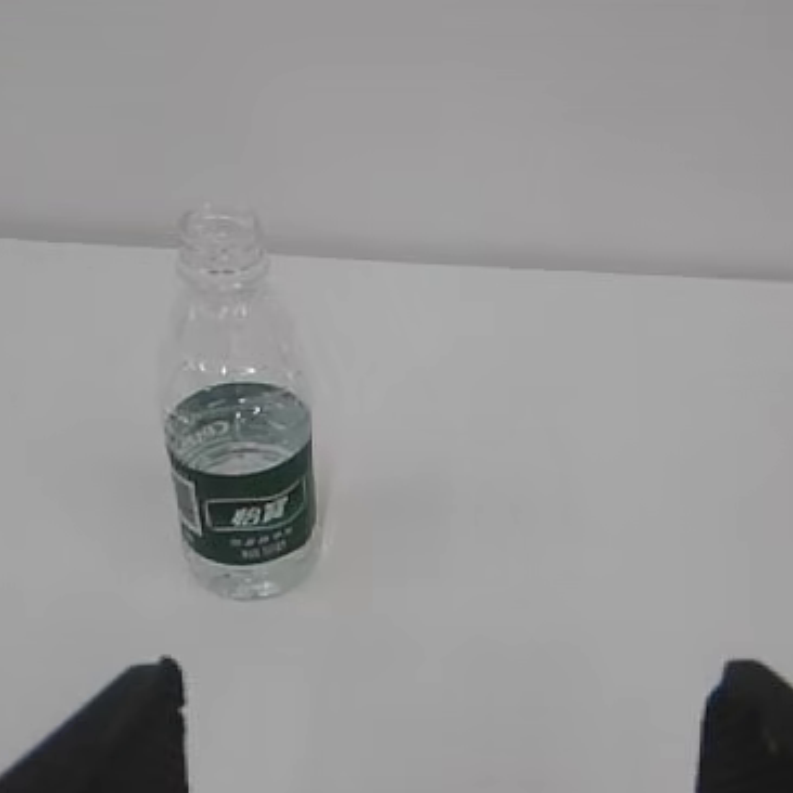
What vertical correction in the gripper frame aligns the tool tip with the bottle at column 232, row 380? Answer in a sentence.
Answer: The up/down move of the end effector in its own frame that lines it up with the bottle at column 232, row 380 is 0.062 m down.
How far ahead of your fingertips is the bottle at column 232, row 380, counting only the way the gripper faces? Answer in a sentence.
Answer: The forward offset of the bottle at column 232, row 380 from the gripper's fingertips along the tool axis is 0.287 m.
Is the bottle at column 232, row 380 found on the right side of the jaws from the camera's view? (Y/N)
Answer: N
